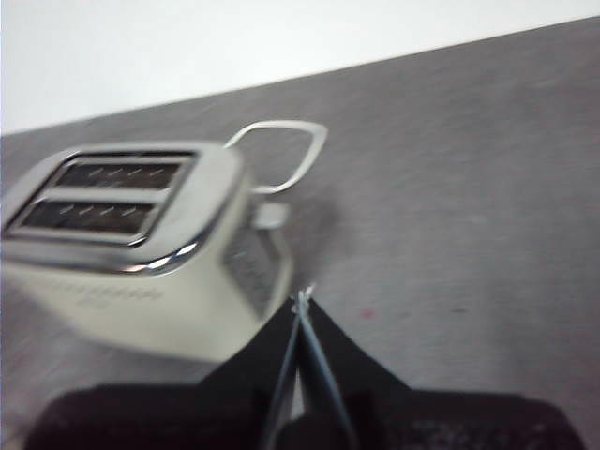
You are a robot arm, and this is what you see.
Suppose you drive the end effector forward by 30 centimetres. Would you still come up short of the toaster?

no

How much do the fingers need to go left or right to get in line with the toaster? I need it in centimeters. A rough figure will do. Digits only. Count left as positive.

+12

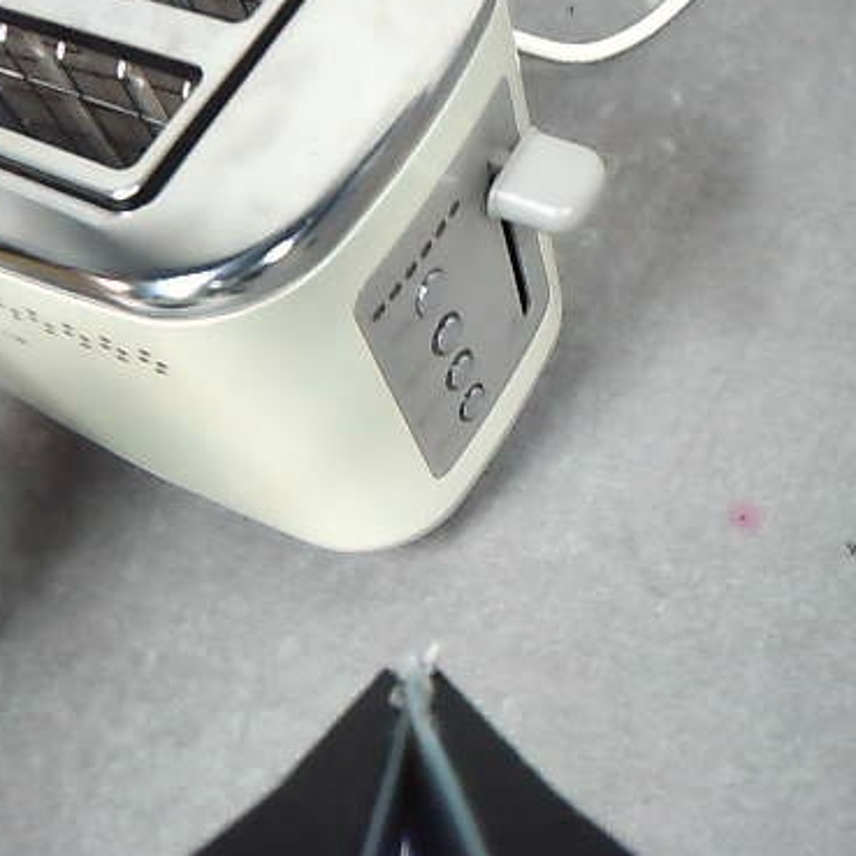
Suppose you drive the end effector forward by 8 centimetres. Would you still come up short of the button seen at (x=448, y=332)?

yes

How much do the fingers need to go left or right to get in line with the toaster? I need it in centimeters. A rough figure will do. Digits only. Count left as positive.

+5

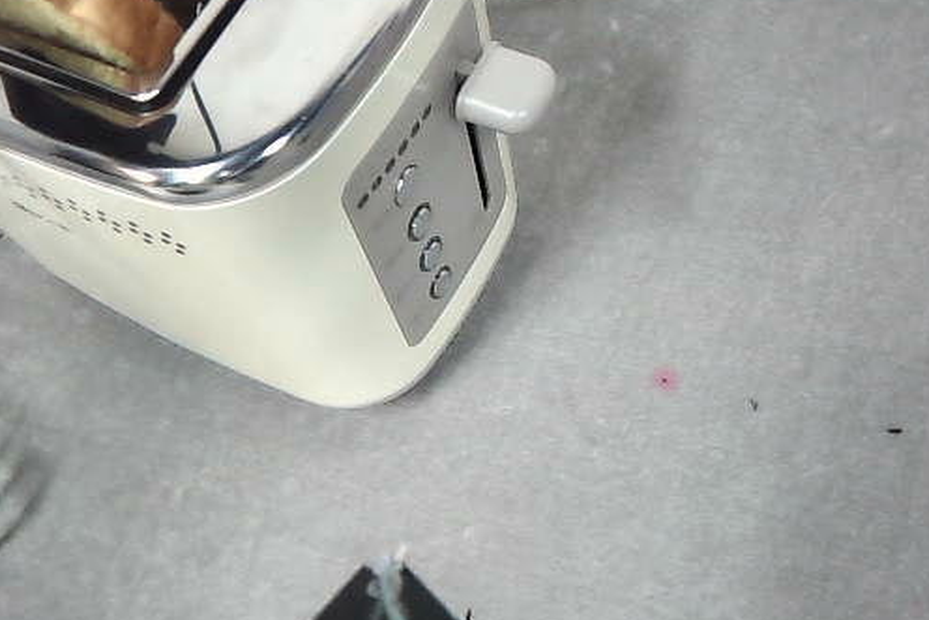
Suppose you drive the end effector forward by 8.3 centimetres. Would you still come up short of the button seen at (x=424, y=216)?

yes

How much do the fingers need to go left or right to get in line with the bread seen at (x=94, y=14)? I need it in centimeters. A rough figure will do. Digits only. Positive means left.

+9

